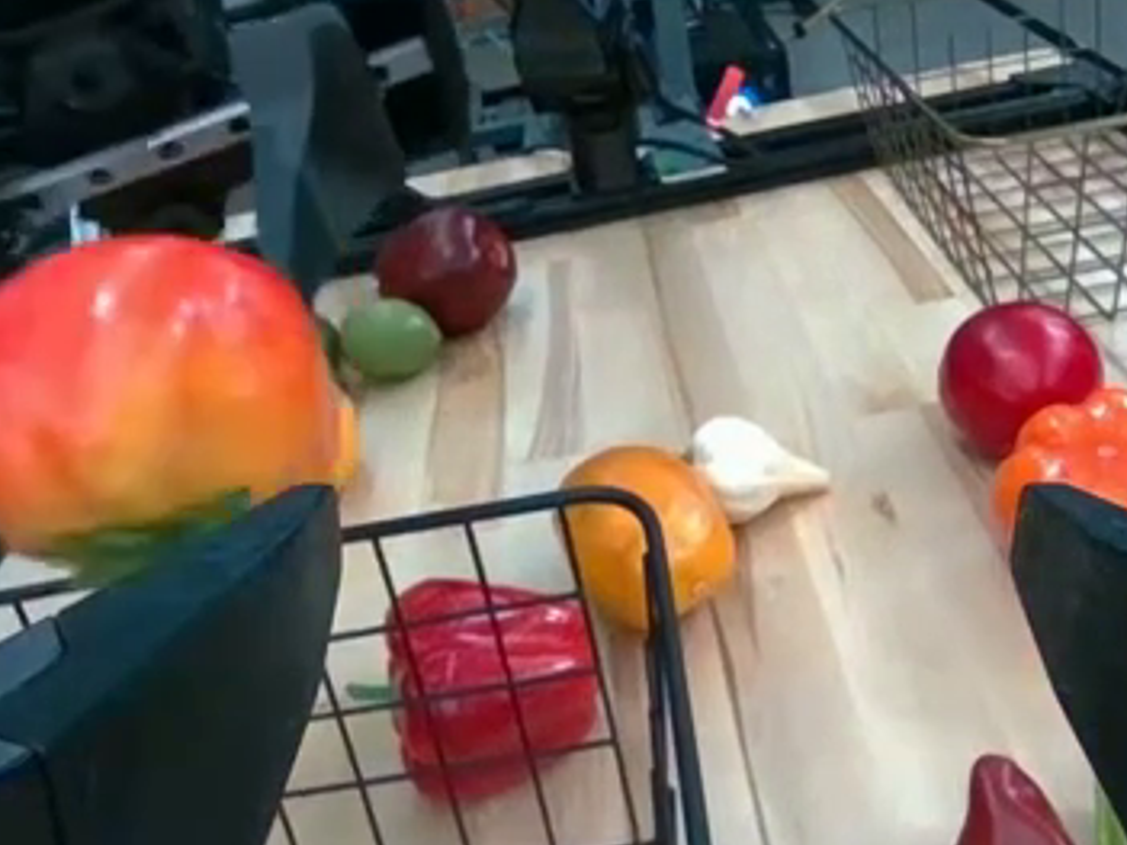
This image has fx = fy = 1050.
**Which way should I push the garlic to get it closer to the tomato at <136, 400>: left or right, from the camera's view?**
Left.

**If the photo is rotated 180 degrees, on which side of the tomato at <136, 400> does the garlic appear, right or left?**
Left.

